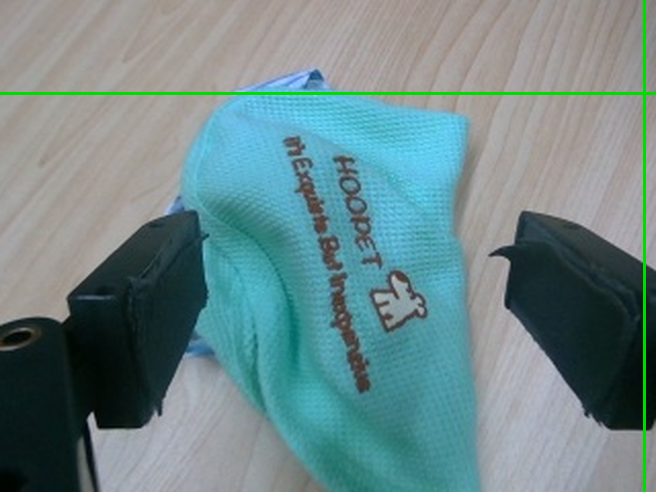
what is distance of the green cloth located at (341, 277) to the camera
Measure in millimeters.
approximately 155mm
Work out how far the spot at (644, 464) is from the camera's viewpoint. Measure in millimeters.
approximately 155mm
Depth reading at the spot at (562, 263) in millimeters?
approximately 86mm
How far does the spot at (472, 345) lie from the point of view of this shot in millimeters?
approximately 176mm
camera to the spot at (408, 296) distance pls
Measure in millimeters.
approximately 165mm
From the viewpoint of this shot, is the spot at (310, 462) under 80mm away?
no
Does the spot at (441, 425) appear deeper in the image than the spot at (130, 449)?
no
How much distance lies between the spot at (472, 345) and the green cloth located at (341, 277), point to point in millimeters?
approximately 63mm
